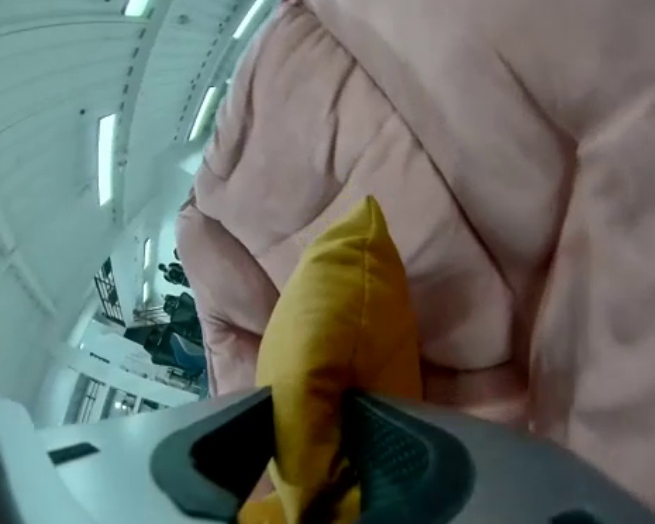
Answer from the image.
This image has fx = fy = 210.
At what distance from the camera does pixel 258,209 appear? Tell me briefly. About 0.312 m from the camera.
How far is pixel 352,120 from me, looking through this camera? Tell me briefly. The camera is 0.201 m from pixel 352,120.
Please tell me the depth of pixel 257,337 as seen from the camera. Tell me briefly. Estimated at 0.393 m.
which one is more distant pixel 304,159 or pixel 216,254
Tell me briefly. Pixel 216,254 lies farther out.
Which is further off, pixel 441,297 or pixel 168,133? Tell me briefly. Pixel 168,133 is further.
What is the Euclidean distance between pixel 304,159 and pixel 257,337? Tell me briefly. About 0.330 m, straight-line.
